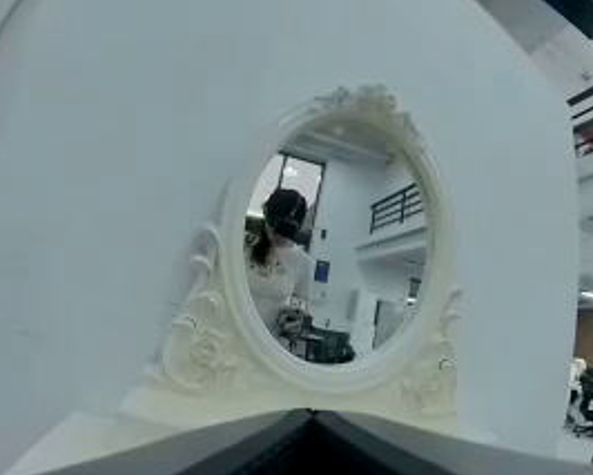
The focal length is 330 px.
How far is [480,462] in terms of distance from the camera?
0.223 ft

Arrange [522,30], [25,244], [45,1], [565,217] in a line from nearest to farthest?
1. [25,244]
2. [45,1]
3. [565,217]
4. [522,30]

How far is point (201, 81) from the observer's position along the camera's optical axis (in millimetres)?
728

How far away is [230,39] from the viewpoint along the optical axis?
29.94 inches

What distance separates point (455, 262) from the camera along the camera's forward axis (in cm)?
78.2

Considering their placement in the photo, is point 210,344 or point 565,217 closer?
point 210,344

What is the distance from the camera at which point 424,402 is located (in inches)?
27.19

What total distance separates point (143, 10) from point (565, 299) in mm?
1493

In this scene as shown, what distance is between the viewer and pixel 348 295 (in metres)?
0.739

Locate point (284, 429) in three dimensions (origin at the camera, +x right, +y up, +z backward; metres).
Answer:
(-0.004, -0.059, -0.095)

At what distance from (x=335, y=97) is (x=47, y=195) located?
0.662m

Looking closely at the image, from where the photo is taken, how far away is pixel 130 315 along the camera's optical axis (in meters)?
0.625

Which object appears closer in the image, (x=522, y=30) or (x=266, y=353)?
(x=266, y=353)

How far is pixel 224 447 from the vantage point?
84 millimetres

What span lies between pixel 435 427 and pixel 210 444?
0.770 meters

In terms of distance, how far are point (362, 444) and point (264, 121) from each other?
29.22 inches

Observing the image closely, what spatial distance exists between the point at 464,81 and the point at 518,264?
581 millimetres

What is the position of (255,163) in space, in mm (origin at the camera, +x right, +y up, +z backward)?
(-86, 154, -695)

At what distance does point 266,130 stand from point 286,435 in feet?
2.248

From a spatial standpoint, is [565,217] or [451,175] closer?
[451,175]

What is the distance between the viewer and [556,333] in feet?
2.881

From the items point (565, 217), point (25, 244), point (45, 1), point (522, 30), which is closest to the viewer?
point (25, 244)

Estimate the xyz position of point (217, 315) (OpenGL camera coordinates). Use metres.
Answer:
(-0.151, -0.148, -0.623)
